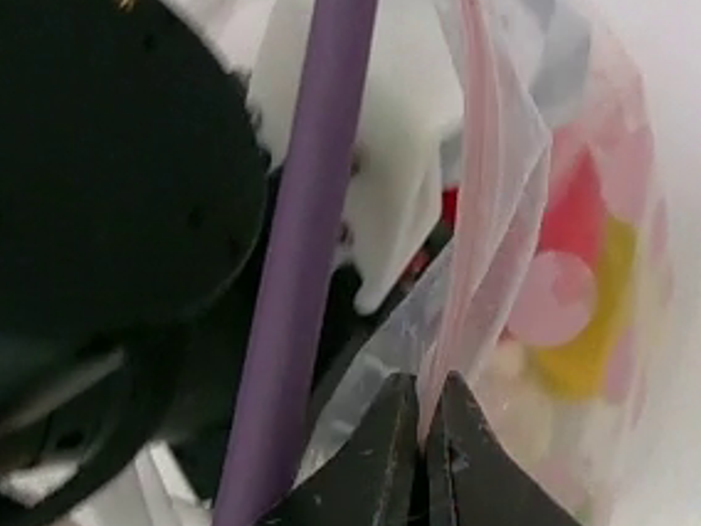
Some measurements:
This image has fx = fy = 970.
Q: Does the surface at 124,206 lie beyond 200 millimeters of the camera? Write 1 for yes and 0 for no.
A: 0
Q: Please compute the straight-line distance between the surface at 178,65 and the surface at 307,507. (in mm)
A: From the surface at 178,65 to the surface at 307,507 it is 68 millimeters.
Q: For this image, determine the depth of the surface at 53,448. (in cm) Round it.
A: From where the picture was taken, the surface at 53,448 is about 18 centimeters away.
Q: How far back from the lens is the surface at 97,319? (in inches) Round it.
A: The range from the camera to the surface at 97,319 is 5 inches.
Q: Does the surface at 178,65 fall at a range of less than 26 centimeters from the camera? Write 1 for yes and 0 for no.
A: 1
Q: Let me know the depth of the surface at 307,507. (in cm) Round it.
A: The estimated depth of the surface at 307,507 from the camera is 9 centimeters.
